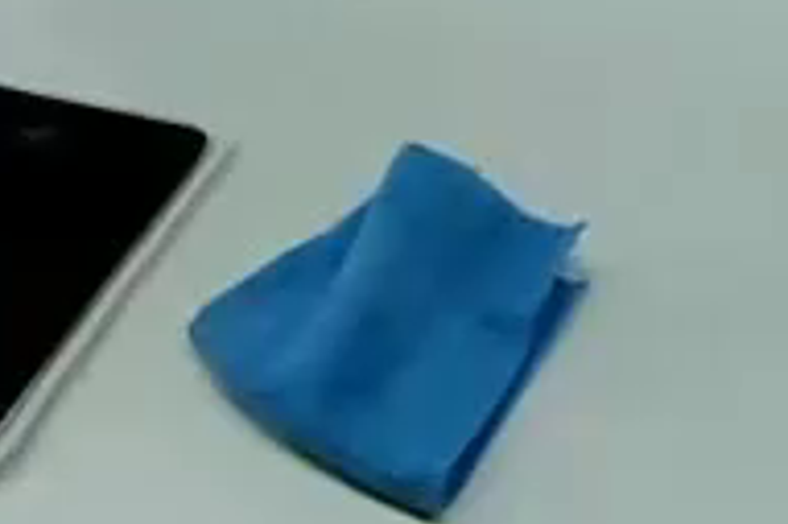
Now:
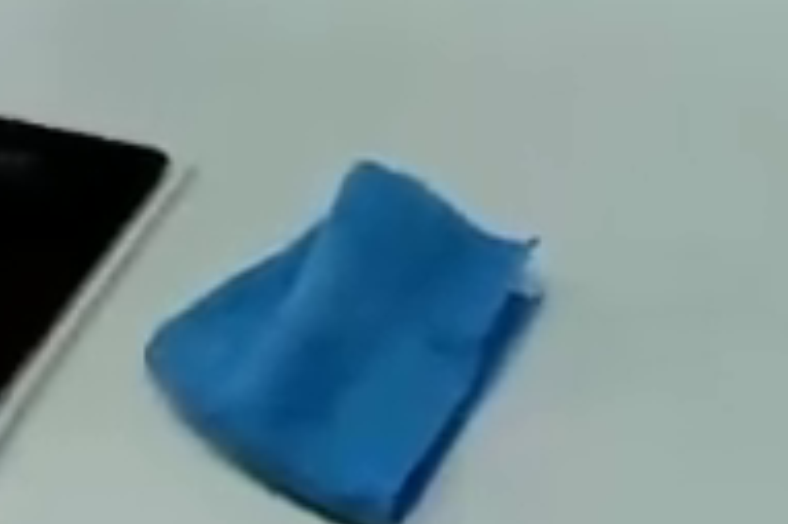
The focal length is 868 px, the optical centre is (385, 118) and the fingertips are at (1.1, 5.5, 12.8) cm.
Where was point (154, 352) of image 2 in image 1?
[199, 329]
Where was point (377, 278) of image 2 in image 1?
[425, 258]
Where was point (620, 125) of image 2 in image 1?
[656, 114]
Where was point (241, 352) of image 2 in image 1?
[293, 328]
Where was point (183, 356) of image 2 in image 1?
[230, 333]
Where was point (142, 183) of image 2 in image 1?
[182, 162]
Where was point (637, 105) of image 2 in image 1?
[671, 95]
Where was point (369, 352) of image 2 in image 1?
[420, 332]
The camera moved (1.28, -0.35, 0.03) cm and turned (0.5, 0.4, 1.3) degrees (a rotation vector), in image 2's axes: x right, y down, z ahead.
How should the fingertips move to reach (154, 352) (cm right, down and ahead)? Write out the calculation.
Same point in image 1: (199, 329)
Lens distortion: too large to triangulate
Depth: about 24.6 cm
Right of the camera: about -6.9 cm
Down from the camera: about 7.0 cm
Offset = (right, down, depth) - fingertips = (-6.9, 7.0, 24.6) - (1.1, 5.5, 12.8) = (-8.0, 1.5, 11.8) cm
Would closing now pinch that exact spot? no
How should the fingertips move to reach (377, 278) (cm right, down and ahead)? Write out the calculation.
Same point in image 1: (425, 258)
Lens distortion: small
Without the rotation = (425, 258) rotated by (-0.5, -0.4, -1.3) degrees = (422, 265)
Disparity in x = 422 - 377 = 45 px
Pixels from centre = 422 - 385 = 37 px
Depth = (focal length * move right - pixels from centre * move ahead) / disparity = (868 * 1.28 - 37 * 0.03) / 45 = (1111.04 - 1.11) / 45 = 1109.93 / 45 = 24.7 cm
Right of the camera = (x - centre x) * depth / focal length = (377 - 385) * 24.7 / 868 = -0.2 cm
Down from the camera = (y - centre y) * depth / focal length = (278 - 118) * 24.7 / 868 = 4.6 cm
Offset = (right, down, depth) - fingertips = (-0.2, 4.6, 24.7) - (1.1, 5.5, 12.8) = (-1.3, -0.9, 11.9) cm
Would closing now pinch that exact spot? no
